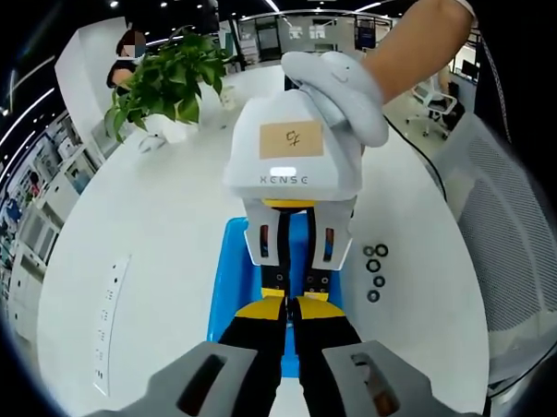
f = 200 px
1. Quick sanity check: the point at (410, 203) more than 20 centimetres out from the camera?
yes
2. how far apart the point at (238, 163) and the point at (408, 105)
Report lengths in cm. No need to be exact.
325
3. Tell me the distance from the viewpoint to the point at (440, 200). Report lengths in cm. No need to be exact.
25
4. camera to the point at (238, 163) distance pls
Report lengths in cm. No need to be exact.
8
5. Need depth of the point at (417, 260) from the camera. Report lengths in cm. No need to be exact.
20
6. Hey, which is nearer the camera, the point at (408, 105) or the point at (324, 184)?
point at (324, 184)
